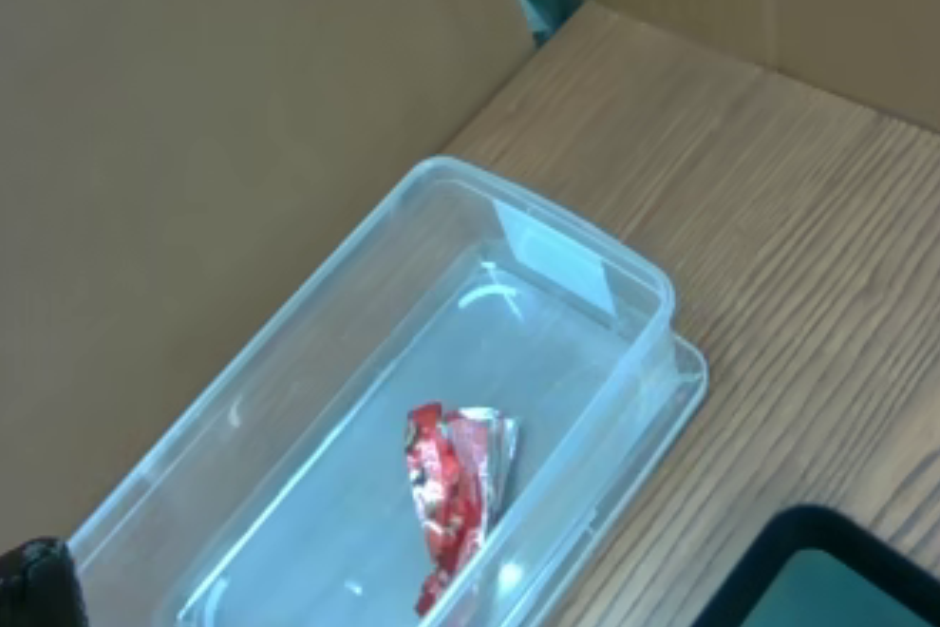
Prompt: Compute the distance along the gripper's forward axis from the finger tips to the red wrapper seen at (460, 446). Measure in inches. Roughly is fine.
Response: Roughly 14 in.

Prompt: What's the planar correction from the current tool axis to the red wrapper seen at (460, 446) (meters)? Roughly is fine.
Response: 0.04 m left / 0.24 m down.

